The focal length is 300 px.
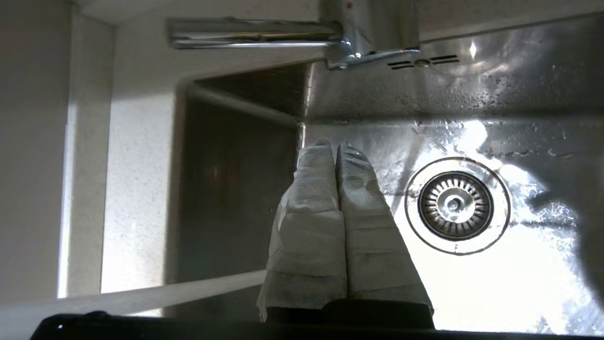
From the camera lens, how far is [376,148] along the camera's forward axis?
1.458 feet

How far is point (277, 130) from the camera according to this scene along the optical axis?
0.48m

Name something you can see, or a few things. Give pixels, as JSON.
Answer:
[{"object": "drain", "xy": [455, 205]}]

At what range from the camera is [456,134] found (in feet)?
1.29

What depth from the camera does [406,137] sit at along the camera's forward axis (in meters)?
0.42

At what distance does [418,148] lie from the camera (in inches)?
16.17
